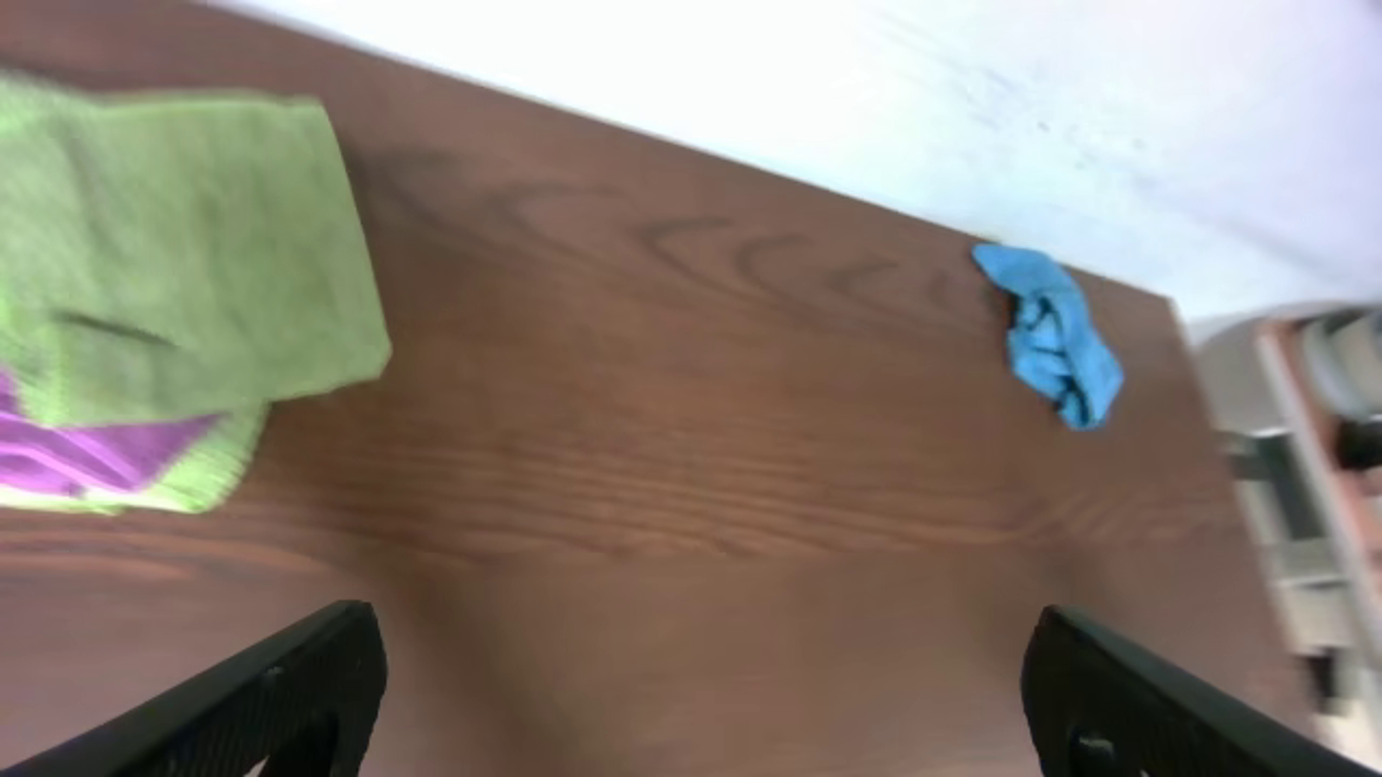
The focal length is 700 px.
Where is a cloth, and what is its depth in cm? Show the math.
Location: (1063, 359)
Edge pixels: (1001, 246), (1096, 425)
Apparent size = √((1096 - 1001)² + (425 - 246)²) = 203 px
True size ≈ 22.2 cm
Depth = focal length · true size / apparent size = 700 · 22.2 / 203 = 76.6 cm
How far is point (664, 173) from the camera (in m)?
0.58
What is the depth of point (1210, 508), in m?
0.89
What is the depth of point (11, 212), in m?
0.24
